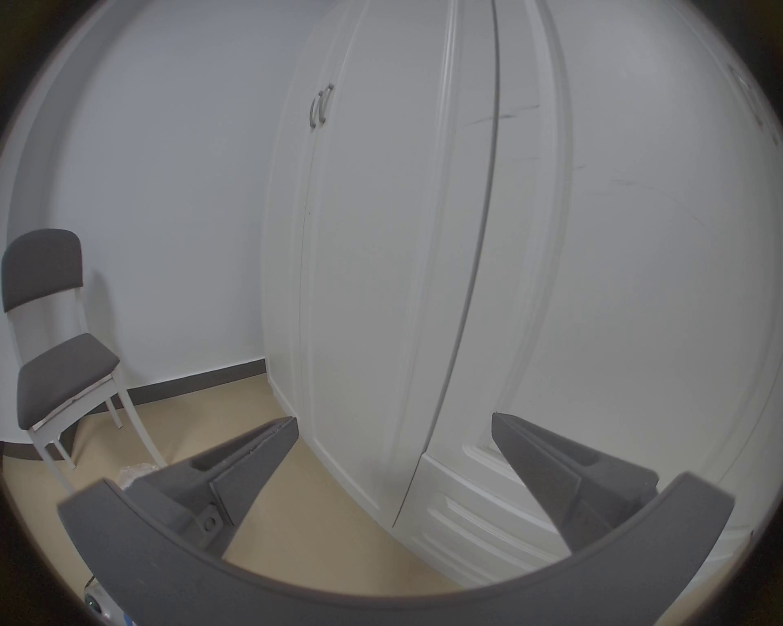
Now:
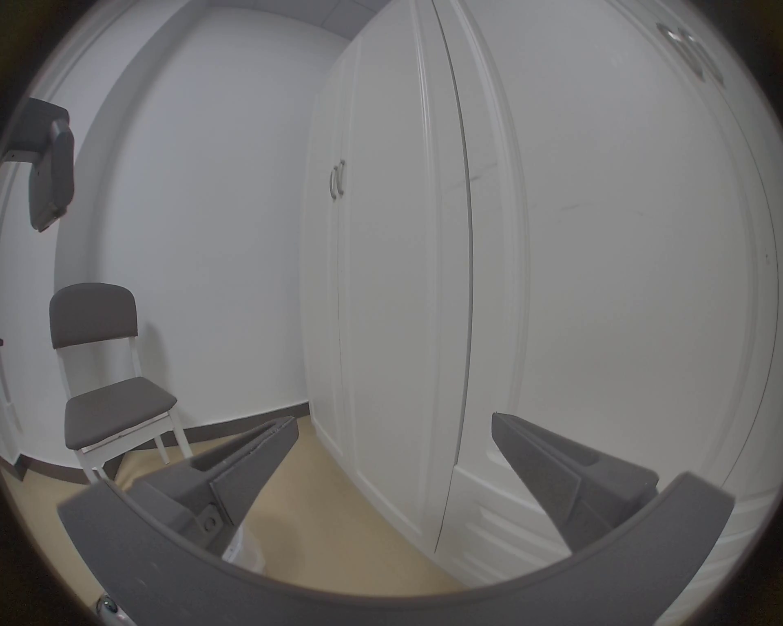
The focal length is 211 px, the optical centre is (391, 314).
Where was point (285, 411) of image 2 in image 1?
[240, 368]
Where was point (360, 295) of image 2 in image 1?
[328, 243]
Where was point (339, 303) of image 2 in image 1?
[302, 251]
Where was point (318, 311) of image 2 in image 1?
[278, 259]
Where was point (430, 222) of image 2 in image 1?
[434, 160]
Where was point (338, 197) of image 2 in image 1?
[317, 126]
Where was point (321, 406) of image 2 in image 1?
[278, 365]
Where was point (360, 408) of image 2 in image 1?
[319, 374]
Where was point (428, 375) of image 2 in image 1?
[403, 350]
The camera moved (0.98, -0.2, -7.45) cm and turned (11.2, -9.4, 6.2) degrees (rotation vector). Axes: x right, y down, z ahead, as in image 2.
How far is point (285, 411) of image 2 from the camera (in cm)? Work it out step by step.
Same point in image 1: (240, 368)
Lens distortion: too large to triangulate
Estimated depth ≈ 104.4 cm
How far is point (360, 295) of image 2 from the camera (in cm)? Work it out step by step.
Same point in image 1: (328, 243)
Lens distortion: small
Corrected for the turn = (328, 243) rotated by (-11.2, 9.4, -6.2) degrees = (362, 293)
Shift in x = 362 − 360 = 2 px, too small to triangulate
Estimated depth ≈ 48.6 cm
